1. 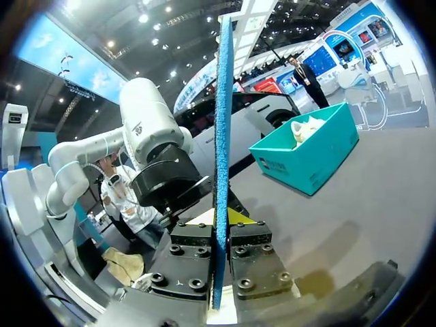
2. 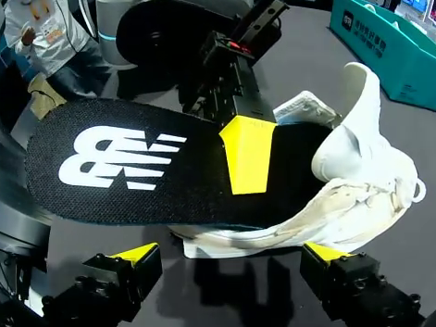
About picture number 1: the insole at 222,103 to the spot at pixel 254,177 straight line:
67 cm
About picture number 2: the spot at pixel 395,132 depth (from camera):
22 cm
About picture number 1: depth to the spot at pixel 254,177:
71 cm
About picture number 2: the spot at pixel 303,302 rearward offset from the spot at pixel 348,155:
6 cm
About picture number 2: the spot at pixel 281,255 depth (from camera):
17 cm
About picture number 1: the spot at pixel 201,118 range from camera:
281 cm
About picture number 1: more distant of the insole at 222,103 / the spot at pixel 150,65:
The spot at pixel 150,65
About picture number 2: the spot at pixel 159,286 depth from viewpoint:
17 cm
